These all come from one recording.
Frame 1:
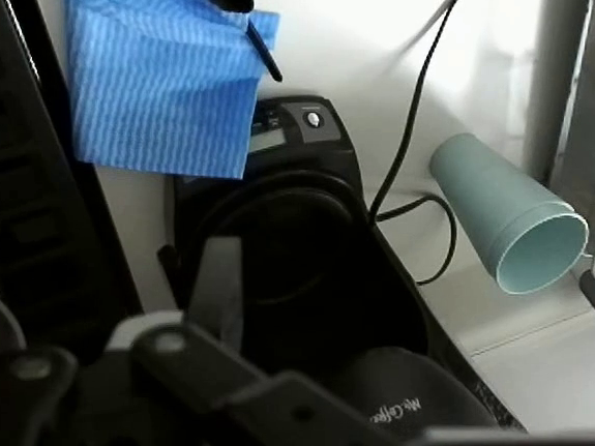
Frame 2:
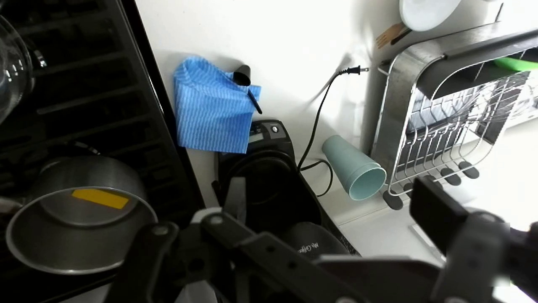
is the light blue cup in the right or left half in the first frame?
Right
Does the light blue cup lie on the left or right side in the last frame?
Right
